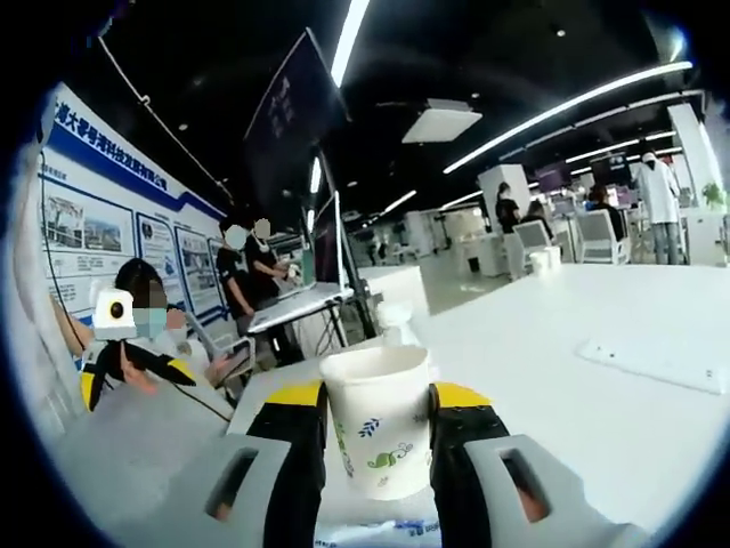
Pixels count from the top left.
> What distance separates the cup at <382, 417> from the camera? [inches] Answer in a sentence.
The distance from the camera to the cup at <382, 417> is 3.5 in.
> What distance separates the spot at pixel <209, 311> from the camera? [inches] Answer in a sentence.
The distance from the camera to the spot at pixel <209, 311> is 99.2 in.
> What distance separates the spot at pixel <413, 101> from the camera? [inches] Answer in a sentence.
The distance from the camera to the spot at pixel <413, 101> is 95.3 in.
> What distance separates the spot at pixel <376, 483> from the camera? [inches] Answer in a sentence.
The distance from the camera to the spot at pixel <376, 483> is 3.5 in.
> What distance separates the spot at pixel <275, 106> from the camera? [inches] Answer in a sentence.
The distance from the camera to the spot at pixel <275, 106> is 21.8 in.
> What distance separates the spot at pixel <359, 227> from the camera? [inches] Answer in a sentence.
The distance from the camera to the spot at pixel <359, 227> is 197.7 in.
